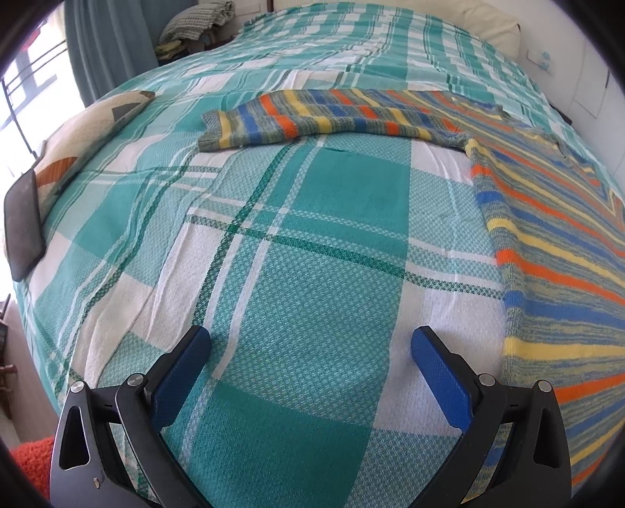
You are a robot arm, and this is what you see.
### camera to the spot at pixel [481, 228] distance pls
Give it in cm. A rough figure will do.
around 13 centimeters

### Compute the depth of the spot at pixel [406, 102] in camera coordinates. Give it in cm. A rough figure will do.
around 22 centimeters

### The spot at pixel [261, 389] is how far from the spot at pixel [354, 57] in cm? A rough figure will do.
around 55 centimeters

### how far away is the spot at pixel [288, 124] from the camera in this shot
Give it in cm. A rough figure will do.
around 18 centimeters

